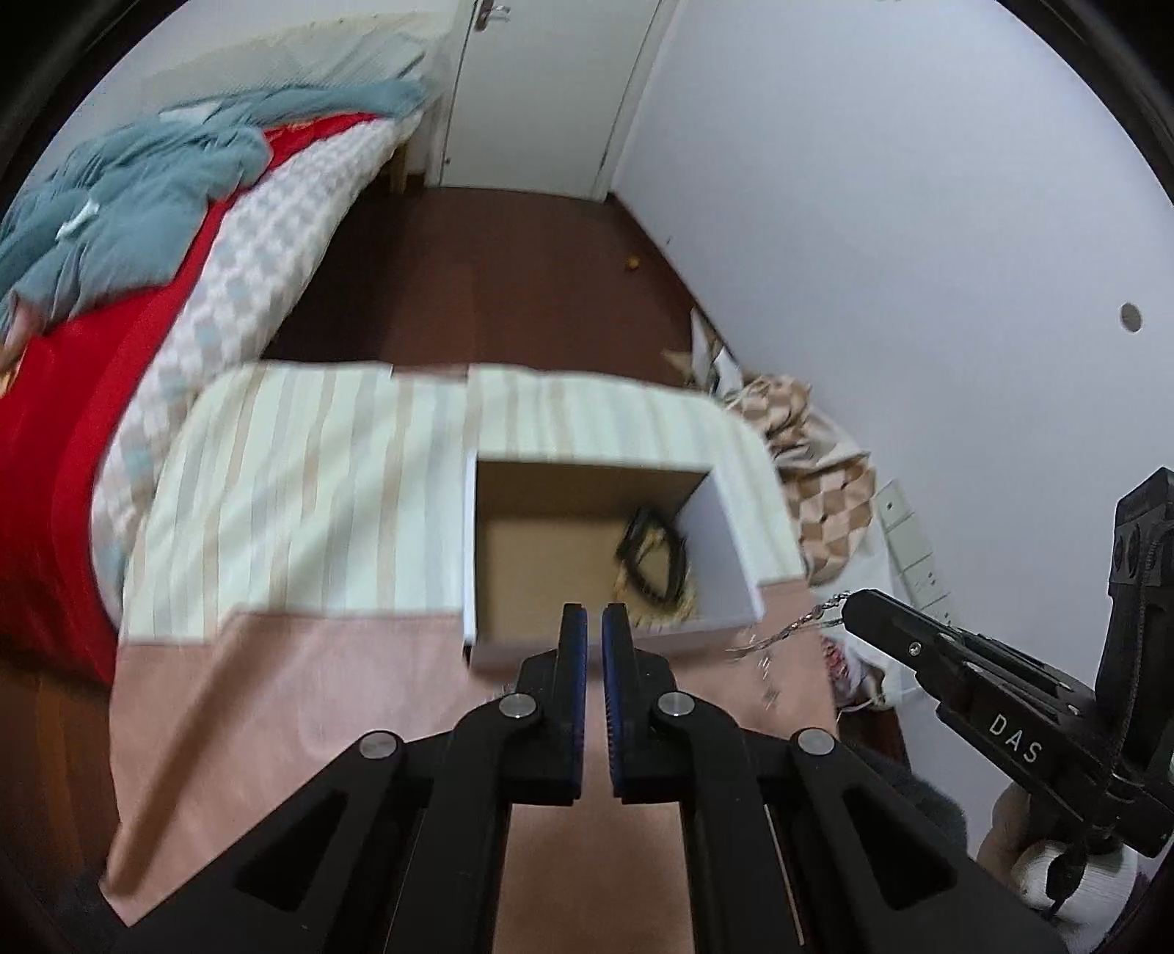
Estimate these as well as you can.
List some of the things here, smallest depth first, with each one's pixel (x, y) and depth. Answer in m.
black bracelet: [645, 520]; 0.334 m
open cardboard box: [541, 537]; 0.336 m
white power strip: [910, 552]; 0.729 m
brown checkered bag: [828, 481]; 0.779 m

